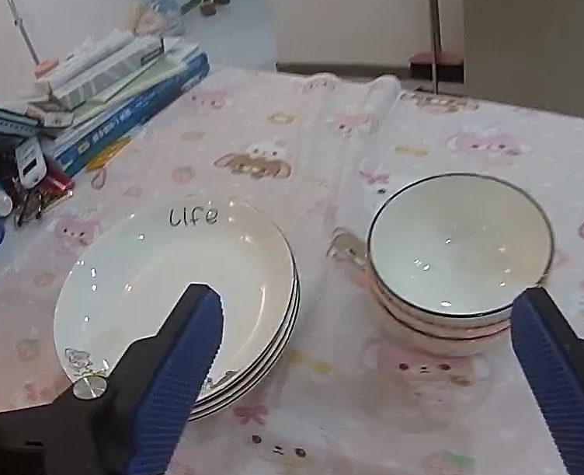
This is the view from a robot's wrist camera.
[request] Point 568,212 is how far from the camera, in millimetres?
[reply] 380 mm.
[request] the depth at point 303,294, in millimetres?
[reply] 382 mm.
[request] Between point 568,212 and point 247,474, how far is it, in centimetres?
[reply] 34.4 cm.
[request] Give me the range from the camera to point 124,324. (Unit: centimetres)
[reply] 38.1 cm.
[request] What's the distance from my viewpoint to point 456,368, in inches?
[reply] 12.2 in.
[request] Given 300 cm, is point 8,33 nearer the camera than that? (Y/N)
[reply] Y.
